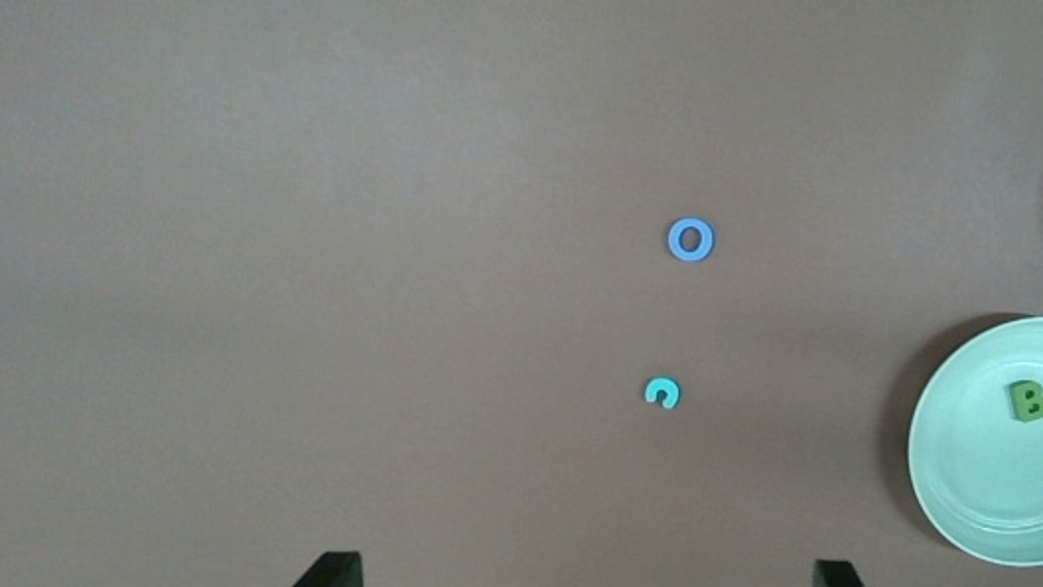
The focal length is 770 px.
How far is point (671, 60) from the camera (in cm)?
56.1
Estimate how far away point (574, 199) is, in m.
0.572
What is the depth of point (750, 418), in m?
0.599
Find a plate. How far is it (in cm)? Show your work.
Location: (996, 477)
Edges: (1035, 318), (1035, 564)
Span in the image = 564 − 318 = 246 px
Actual span ≈ 19.8 cm
Depth = focal length × actual span / span in the image = 770 × 19.8 / 246 = 62.0 cm
